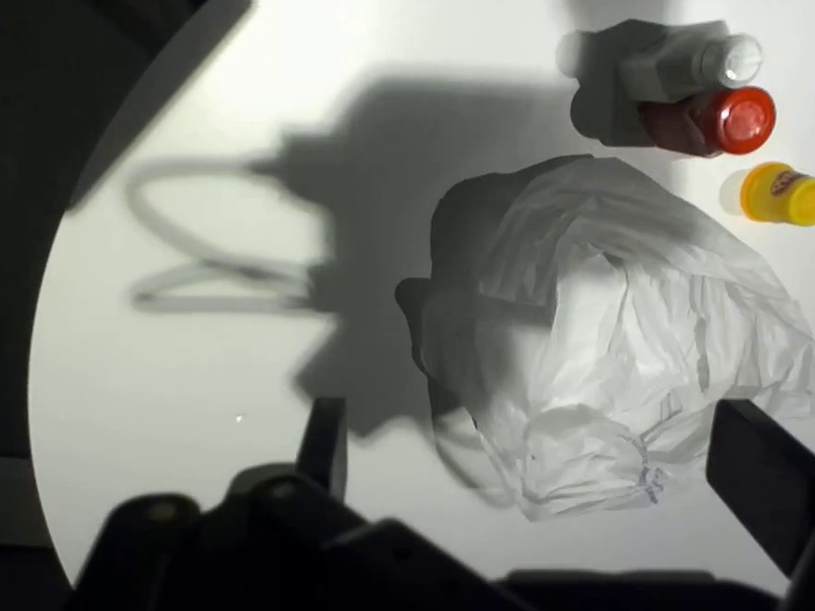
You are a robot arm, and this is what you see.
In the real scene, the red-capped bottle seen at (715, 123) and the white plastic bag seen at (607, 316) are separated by 17.6cm, point to point.
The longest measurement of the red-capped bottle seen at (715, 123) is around 9.8cm.
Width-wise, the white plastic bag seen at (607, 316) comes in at 26.0cm.
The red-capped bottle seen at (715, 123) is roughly 4.3cm across.
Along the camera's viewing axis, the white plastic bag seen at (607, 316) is 57.5cm out.
